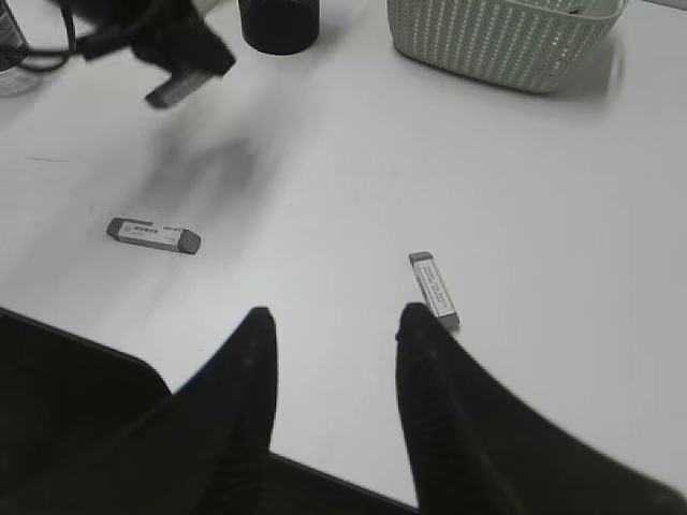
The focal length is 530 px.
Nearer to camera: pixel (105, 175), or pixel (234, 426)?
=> pixel (234, 426)
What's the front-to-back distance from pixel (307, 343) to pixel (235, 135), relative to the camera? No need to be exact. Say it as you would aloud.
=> four inches
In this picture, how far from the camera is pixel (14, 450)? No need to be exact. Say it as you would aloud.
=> twelve inches
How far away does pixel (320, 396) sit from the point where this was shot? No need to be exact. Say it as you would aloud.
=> thirteen inches
